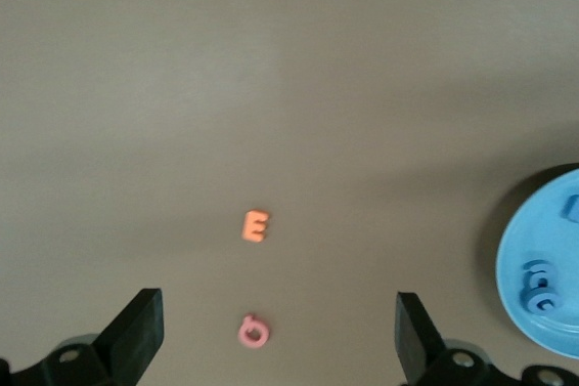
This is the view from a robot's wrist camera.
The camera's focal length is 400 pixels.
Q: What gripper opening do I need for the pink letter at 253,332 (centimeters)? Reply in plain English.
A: About 3.2 centimetres across.
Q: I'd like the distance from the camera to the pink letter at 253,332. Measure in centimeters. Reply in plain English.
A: Estimated at 44.3 centimetres.
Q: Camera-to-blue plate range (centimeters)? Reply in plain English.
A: 39.9 centimetres or so.
